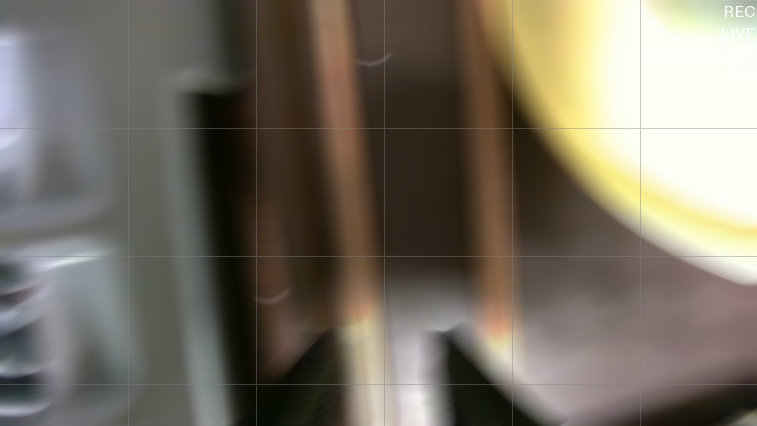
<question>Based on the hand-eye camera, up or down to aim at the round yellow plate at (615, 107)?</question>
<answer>Up.</answer>
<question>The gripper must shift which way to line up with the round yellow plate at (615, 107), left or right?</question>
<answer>Right.</answer>
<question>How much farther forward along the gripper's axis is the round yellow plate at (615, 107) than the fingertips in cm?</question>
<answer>3.0 cm.</answer>
